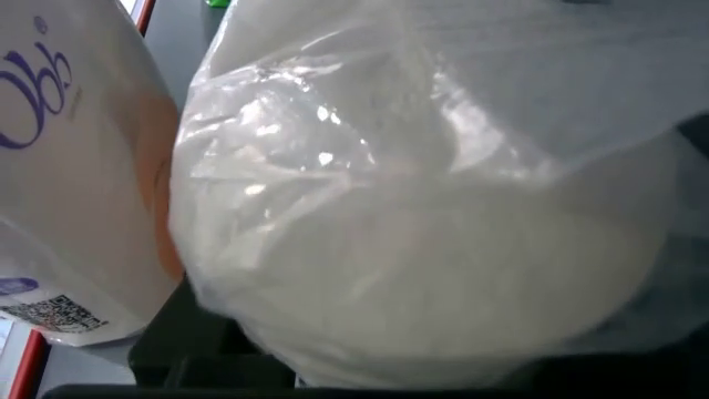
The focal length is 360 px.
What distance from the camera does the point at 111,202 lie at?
6.52 inches

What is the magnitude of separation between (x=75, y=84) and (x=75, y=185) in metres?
0.04

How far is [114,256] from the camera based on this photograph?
16.8 centimetres

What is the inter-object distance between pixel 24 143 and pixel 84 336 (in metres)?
0.10

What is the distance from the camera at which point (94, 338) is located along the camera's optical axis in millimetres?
185

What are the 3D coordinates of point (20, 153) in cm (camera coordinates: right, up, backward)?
(-12.2, 1.7, -13.2)

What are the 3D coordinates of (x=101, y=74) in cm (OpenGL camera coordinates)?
(-12.1, 6.1, -17.3)

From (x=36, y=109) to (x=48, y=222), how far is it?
0.04 m

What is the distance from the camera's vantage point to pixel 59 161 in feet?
0.48

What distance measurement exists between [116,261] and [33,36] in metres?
0.10

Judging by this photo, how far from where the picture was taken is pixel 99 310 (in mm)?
175

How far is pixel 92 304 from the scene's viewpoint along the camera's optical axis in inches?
6.73

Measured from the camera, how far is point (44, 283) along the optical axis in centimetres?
15.4

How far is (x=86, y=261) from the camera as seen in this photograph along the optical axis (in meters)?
0.16

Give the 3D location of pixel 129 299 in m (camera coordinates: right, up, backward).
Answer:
(-0.110, -0.049, -0.177)

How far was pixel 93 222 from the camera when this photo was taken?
159mm

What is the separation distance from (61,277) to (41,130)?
63 millimetres
